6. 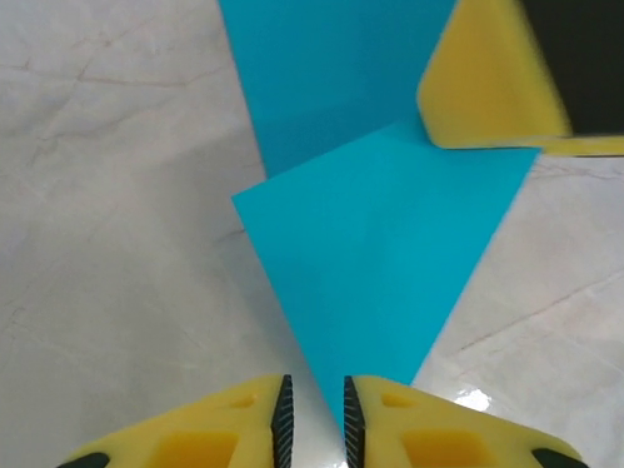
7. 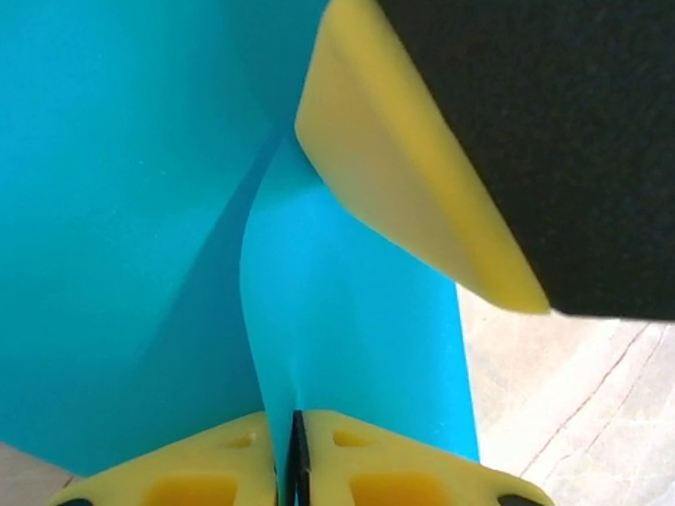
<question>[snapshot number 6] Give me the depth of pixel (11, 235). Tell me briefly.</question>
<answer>13.4 cm.</answer>
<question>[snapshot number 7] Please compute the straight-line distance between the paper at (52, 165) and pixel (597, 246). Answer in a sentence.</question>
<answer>They're about 6.7 cm apart.</answer>
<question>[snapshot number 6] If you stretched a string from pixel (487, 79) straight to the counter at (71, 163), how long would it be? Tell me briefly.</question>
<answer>About 11.4 cm apart.</answer>
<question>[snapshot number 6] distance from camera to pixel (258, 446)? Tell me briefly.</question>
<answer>About 6.5 cm from the camera.</answer>
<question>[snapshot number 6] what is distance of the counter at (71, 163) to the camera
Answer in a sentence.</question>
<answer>It's about 14.1 cm away.</answer>
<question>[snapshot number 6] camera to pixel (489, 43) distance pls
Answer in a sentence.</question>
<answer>I'd estimate 8.7 cm.</answer>
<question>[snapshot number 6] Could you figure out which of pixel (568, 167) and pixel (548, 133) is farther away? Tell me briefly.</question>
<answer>pixel (568, 167)</answer>
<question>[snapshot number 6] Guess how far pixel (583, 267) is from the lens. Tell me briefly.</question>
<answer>Somewhere near 18.2 cm.</answer>
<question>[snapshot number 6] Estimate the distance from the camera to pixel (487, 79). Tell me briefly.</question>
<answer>Estimated at 9.0 cm.</answer>
